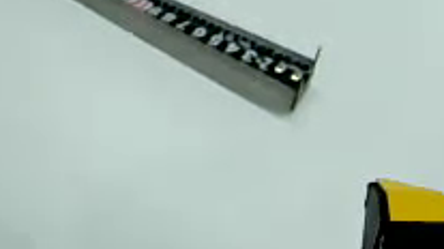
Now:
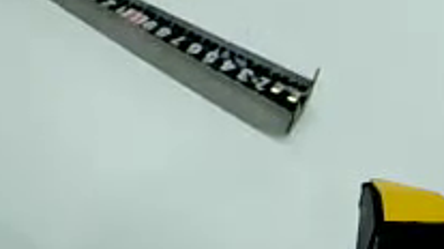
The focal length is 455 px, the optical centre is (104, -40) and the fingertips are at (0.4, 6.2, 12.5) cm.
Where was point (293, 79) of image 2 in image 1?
[295, 58]
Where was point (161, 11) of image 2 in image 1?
out of view
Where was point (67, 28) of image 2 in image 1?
[73, 17]
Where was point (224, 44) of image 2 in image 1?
[227, 27]
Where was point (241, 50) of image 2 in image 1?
[244, 32]
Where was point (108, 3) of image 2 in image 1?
out of view
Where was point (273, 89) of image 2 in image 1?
[276, 68]
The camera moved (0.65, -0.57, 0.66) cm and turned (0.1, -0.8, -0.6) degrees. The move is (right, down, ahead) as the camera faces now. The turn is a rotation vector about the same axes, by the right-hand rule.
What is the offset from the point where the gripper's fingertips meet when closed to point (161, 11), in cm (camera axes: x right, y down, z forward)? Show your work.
Match in image 1: out of view, so can't triangulate
Depth ≈ 24.3 cm
Right of the camera = (x - centre x) * depth / focal length = (161 - 104) * 24.3 / 455 = 3.0 cm
Down from the camera = (y - centre y) * depth / focal length = (11 - (-40)) * 24.3 / 455 = 2.7 cm
From the fingertips = (right, down, depth) - fingertips = (3.0, 2.7, 24.3) - (0.4, 6.2, 12.5) = (2.6, -3.5, 11.8) cm
Between the fingers? no
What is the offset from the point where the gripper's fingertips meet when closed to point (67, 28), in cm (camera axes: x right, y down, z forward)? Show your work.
Match in image 1: (73, 17)
Lens distortion: small
With the camera's turn undone = (73, 17) rotated by (-0.1, 0.8, 0.6) degrees = (79, 17)
Shift in x = 79 - 67 = 12 px
Pixels from centre = 79 - 104 = -25 px
Depth = (focal length * move right - pixels from centre * move ahead) / shift = (455 * 0.65 - (-25) * 0.66) / 12 = (295.75 - (-16.5)) / 12 = 312.25 / 12 = 26.0 cm
Right of the camera = (x - centre x) * depth / focal length = (67 - 104) * 26.0 / 455 = -2.1 cm
Down from the camera = (y - centre y) * depth / focal length = (28 - (-40)) * 26.0 / 455 = 3.9 cm
From the fingertips = (right, down, depth) - fingertips = (-2.1, 3.9, 26.0) - (0.4, 6.2, 12.5) = (-2.5, -2.3, 13.5) cm
Between the fingers? no
